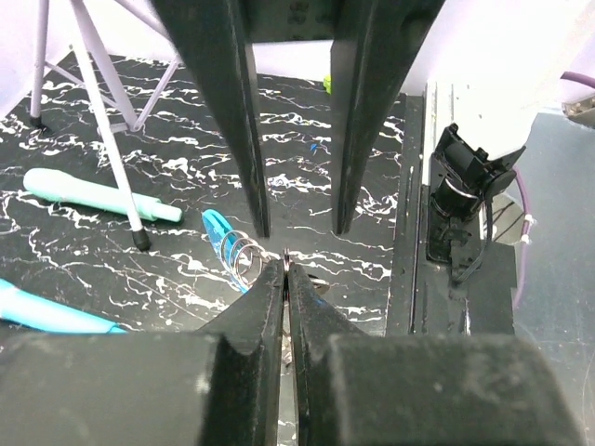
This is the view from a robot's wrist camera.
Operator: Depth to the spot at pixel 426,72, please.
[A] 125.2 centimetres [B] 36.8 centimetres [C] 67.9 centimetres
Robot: C
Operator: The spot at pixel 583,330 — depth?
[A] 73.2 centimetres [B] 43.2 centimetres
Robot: B
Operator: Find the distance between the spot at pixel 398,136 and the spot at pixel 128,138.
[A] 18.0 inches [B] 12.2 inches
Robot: A
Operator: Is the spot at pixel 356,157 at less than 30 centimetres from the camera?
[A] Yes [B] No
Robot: A
